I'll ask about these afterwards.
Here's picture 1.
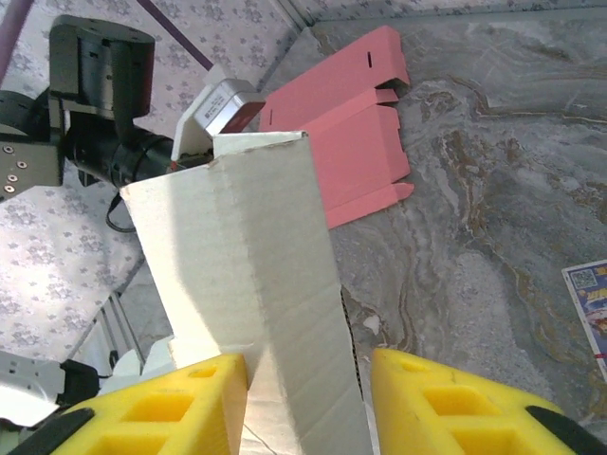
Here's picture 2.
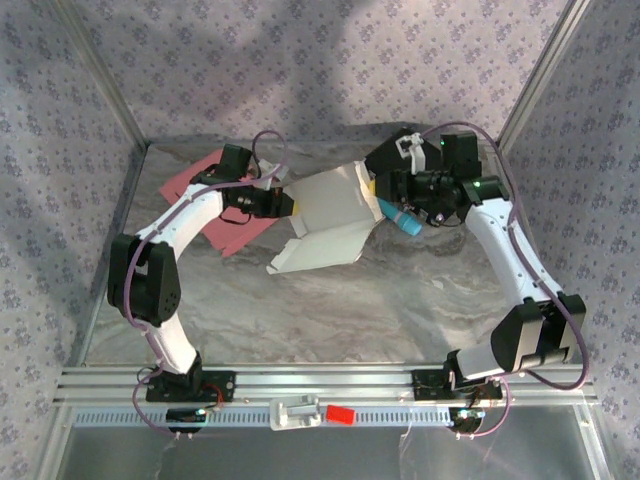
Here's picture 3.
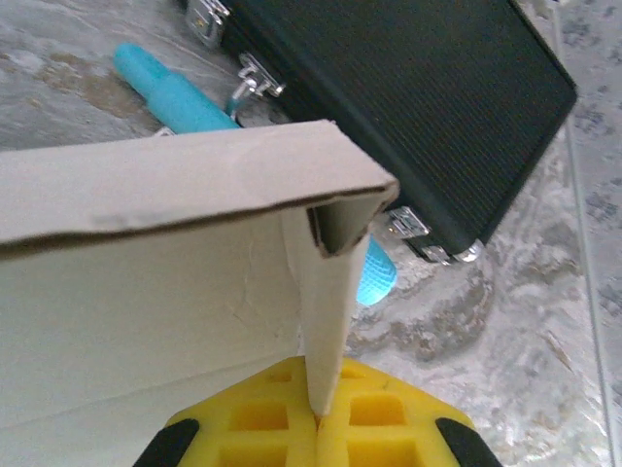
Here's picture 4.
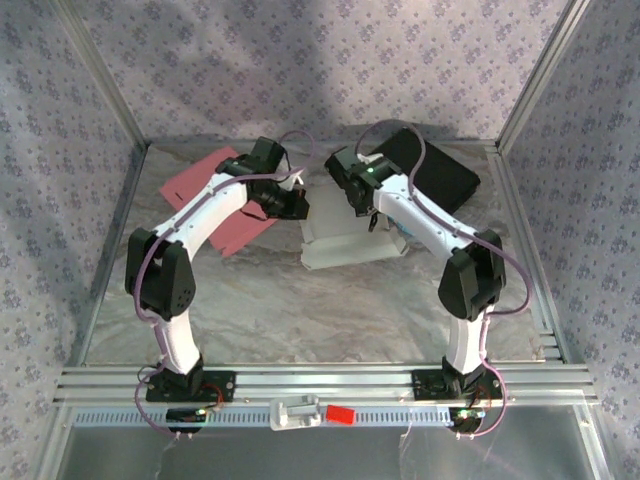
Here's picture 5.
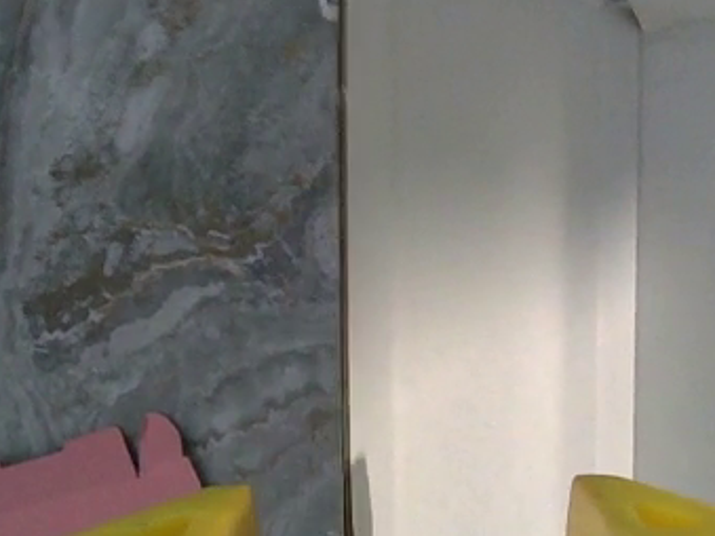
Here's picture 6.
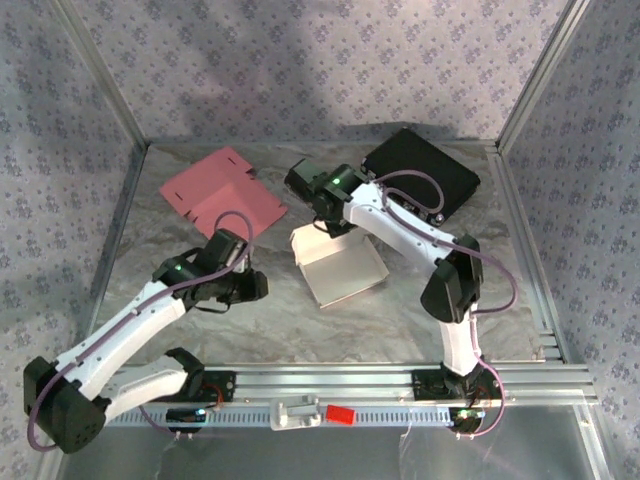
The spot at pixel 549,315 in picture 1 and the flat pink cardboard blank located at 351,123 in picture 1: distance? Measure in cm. 34.3 cm.
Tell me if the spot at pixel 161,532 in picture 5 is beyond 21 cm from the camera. No.
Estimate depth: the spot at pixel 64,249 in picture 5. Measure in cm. 37.3 cm.
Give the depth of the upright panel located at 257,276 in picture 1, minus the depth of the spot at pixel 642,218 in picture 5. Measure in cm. -17.5 cm.
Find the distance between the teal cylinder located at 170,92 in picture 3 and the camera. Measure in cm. 23.5 cm.
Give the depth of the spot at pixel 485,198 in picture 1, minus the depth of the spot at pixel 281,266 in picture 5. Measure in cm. 6.7 cm.
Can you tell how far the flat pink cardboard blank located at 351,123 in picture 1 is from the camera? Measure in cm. 53.0 cm.
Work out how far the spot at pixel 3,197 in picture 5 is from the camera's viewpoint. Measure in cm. 38.5 cm.
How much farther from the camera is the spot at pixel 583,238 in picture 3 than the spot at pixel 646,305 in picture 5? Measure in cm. 15.5 cm.
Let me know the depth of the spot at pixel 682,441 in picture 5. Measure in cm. 26.0 cm.
